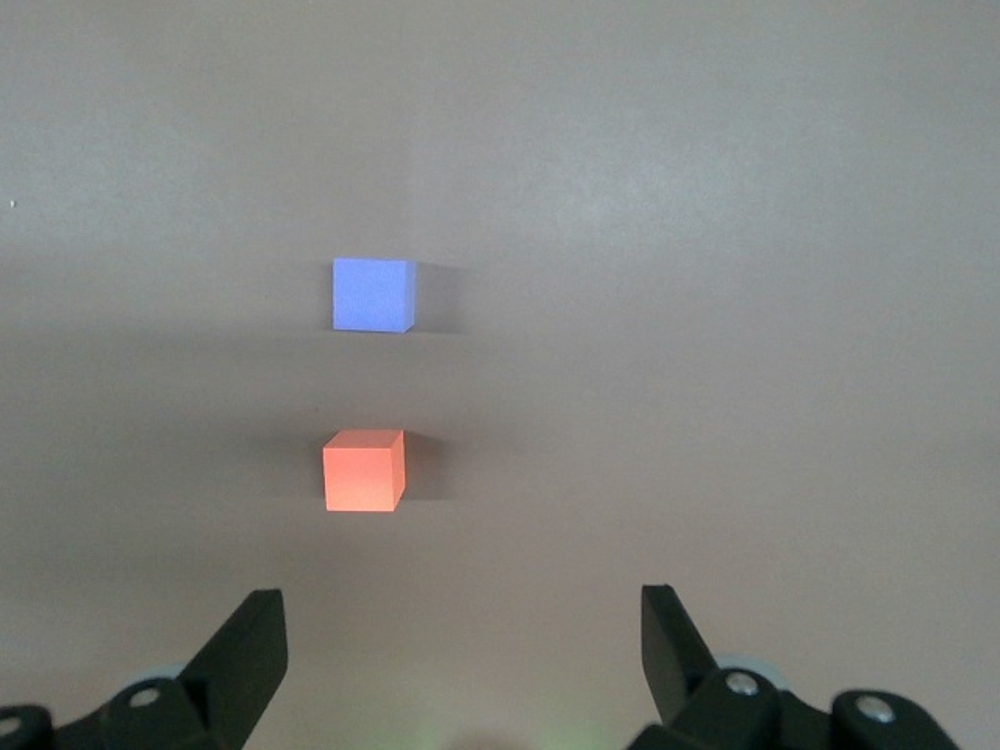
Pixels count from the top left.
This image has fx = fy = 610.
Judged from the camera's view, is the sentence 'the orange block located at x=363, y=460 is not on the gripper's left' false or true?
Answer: False
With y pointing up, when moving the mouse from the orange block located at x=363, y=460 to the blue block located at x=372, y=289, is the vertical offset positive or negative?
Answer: Positive
